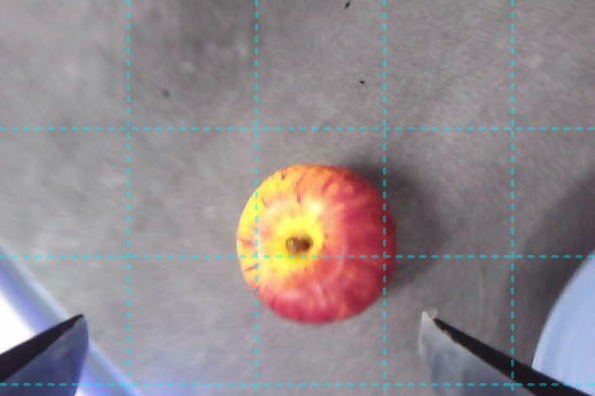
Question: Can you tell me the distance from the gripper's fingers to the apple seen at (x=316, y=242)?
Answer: approximately 2.9 inches

